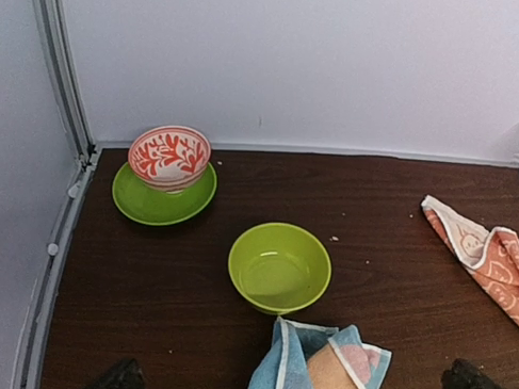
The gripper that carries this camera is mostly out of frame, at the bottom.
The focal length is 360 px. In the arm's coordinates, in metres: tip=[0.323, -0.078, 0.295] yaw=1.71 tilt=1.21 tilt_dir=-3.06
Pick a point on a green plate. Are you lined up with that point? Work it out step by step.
Green plate: pixel (147, 206)
Going straight down, the gripper lands: below the picture
Gap right in the picture ≈ -0.169 m
Gap up in the picture ≈ 0.296 m
Picture right, in the arm's axes = (cos(yaw), sin(yaw)) = (cos(1.71), sin(1.71)) = (-0.139, 0.990)
Picture up, in the arm's axes = (-sin(yaw), cos(yaw)) = (-0.990, -0.139)
Move = gap right · picture right + gap up · picture up = -0.169 · (-0.139, 0.990) + 0.296 · (-0.990, -0.139) = (-0.270, -0.208) m
Goal = tip + move = (0.323, -0.078) + (-0.270, -0.208) = (0.053, -0.286) m
Distance to move = √((-0.270)² + (-0.208)²) = 0.341 m
Lined up (within 0.02 m)? 0.341 ≥ 0.02, so no
